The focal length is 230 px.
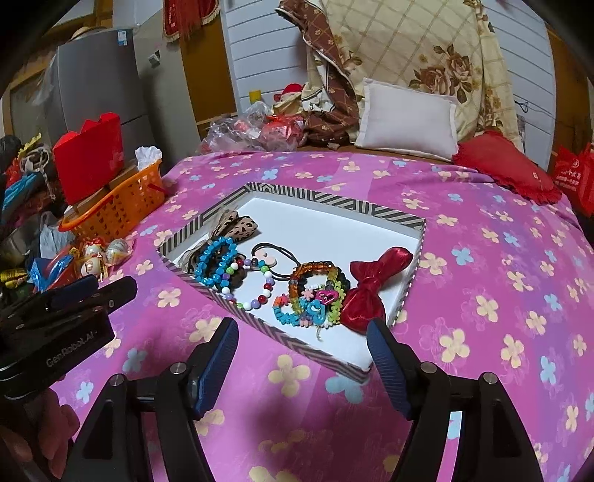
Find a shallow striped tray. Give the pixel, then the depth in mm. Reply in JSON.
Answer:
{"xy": [336, 202], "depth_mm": 348}

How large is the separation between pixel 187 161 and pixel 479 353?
95.8cm

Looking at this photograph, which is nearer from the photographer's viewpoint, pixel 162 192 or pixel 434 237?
pixel 434 237

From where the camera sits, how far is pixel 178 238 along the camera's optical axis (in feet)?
1.092

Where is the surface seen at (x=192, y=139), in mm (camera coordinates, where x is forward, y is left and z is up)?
(1272, 728, 851)

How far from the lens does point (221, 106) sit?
1059mm

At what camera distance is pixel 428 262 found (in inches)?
10.70

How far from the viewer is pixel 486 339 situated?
0.176 meters

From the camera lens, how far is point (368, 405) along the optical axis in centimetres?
16.2

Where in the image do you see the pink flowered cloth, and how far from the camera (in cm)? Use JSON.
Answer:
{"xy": [482, 281], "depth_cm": 23.2}

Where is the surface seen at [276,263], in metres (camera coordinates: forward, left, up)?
(0.301, 0.029, 0.000)

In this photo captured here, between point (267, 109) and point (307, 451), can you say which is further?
point (267, 109)

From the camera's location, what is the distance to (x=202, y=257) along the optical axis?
10.65 inches

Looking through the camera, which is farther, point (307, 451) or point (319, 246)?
point (319, 246)

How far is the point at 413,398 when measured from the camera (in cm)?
6.4

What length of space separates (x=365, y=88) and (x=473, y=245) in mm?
880

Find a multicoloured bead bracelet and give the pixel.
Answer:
(256,292)

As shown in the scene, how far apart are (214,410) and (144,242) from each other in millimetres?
365

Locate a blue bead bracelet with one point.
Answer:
(213,261)

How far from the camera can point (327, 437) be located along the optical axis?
146mm

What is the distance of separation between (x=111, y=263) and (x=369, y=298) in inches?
17.62

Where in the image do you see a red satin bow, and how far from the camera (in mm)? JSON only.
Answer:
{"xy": [371, 283], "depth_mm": 230}

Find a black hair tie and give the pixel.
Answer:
(276, 254)
